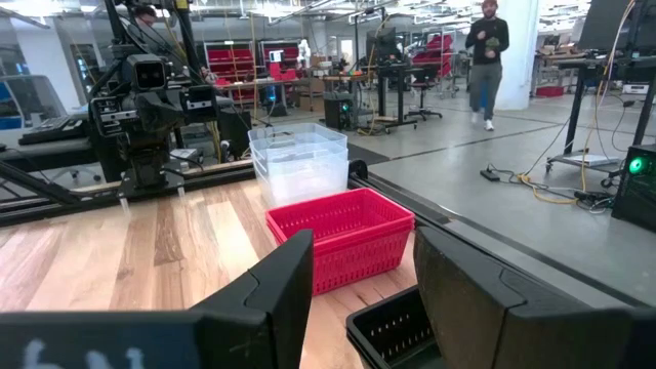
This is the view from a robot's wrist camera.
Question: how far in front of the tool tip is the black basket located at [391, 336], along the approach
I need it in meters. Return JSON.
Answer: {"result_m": 0.112}

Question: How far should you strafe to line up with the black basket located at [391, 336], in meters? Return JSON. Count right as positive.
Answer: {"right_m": 0.035}

